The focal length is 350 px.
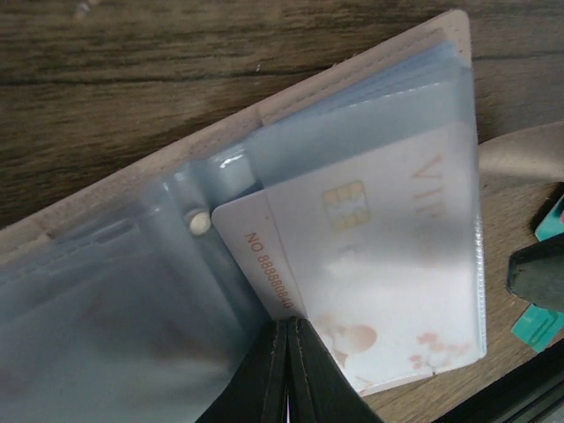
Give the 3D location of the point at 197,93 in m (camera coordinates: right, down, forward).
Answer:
(-0.016, -0.023, 0.064)

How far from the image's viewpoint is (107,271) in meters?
0.06

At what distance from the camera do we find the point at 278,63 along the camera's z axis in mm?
69

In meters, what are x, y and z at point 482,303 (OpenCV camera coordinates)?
(0.058, 0.026, 0.100)

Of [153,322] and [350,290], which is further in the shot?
[350,290]

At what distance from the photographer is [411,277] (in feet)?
0.29

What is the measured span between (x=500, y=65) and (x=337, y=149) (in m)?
0.07

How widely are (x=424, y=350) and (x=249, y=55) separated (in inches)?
3.76

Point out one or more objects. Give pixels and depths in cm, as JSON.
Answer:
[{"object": "teal card", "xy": [538, 324], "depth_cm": 19.1}, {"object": "white card", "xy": [379, 264], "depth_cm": 8.5}]

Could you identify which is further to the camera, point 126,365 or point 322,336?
point 322,336

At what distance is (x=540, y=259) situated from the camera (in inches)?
3.46

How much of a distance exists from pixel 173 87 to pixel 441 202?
0.196 feet

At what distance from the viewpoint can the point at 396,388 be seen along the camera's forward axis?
14.7 cm

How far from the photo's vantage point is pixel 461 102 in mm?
66

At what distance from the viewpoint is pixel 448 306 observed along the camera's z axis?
0.313 feet

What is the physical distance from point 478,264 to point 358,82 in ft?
0.18

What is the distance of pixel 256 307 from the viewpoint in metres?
0.08

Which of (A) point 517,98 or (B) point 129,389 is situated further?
(A) point 517,98
